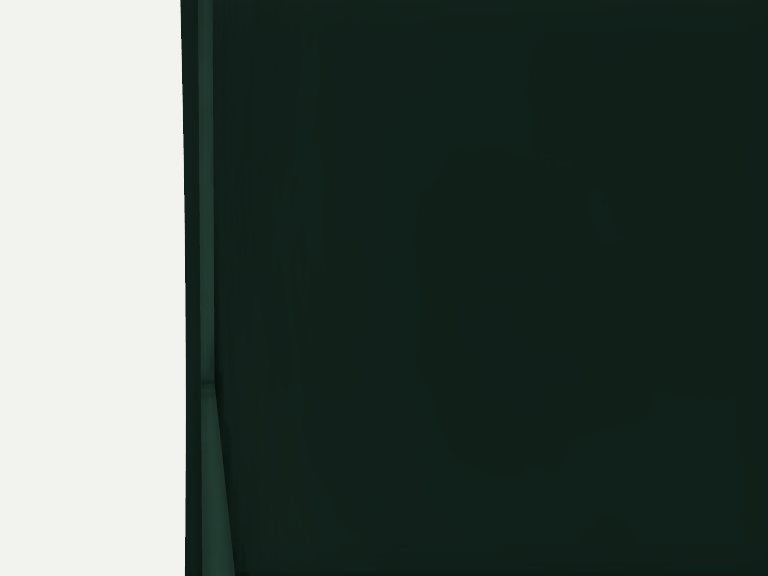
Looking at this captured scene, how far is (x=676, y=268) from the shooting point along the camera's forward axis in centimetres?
7.7

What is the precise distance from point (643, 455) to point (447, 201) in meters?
0.095

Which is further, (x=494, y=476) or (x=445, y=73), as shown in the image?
(x=445, y=73)

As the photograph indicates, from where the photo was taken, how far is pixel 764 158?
0.213ft

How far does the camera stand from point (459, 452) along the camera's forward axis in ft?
0.467

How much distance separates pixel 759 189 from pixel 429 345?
110 mm

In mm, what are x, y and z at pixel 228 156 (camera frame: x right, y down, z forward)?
(-461, -390, 1257)

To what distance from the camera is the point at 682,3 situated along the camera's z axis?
0.076 meters

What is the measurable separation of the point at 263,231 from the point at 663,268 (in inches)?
21.56

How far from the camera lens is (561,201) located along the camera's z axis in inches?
3.99

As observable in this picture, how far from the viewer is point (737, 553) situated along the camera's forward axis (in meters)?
0.069

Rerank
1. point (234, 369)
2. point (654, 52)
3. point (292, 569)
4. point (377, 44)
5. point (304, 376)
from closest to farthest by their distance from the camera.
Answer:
point (654, 52) → point (377, 44) → point (304, 376) → point (292, 569) → point (234, 369)

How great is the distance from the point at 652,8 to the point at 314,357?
28.4 cm

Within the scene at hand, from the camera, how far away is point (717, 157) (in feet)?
0.232

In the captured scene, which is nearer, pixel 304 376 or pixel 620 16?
pixel 620 16

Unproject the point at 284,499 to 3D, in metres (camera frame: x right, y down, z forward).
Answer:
(-0.104, 0.222, 0.445)

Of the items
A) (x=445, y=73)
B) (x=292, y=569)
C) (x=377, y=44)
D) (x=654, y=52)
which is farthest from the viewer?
(x=292, y=569)

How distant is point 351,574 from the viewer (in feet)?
0.808

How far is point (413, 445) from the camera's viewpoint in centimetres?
17.3

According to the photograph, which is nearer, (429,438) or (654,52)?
(654,52)

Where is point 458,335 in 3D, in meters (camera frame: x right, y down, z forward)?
(0.025, 0.016, 0.142)

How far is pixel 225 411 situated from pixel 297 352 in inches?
51.12

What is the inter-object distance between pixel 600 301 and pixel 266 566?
0.644m
